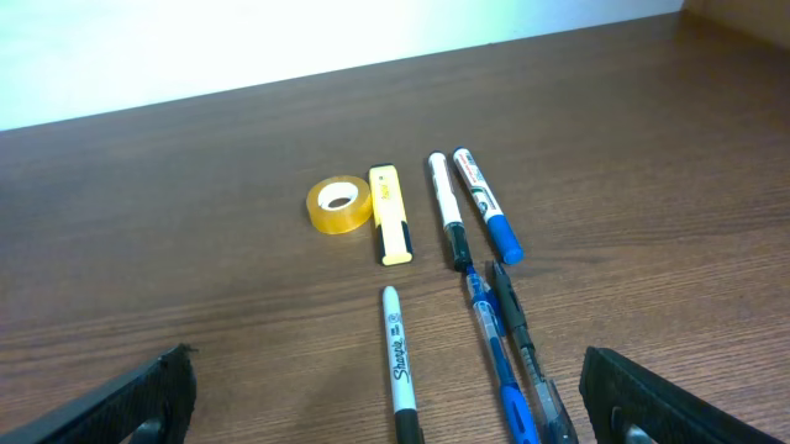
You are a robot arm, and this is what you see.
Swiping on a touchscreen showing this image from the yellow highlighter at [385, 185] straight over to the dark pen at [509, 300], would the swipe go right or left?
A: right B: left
A
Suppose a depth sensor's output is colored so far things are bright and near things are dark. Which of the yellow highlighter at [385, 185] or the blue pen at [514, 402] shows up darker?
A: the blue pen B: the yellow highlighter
A
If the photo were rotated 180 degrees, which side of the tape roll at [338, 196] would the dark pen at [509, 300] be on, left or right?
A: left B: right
A
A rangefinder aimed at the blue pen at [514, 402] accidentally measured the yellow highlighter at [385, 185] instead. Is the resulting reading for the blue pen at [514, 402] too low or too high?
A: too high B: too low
A
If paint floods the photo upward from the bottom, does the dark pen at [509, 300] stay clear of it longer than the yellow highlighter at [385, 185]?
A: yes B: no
B
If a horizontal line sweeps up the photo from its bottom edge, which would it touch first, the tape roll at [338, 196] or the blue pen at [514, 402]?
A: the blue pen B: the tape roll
A
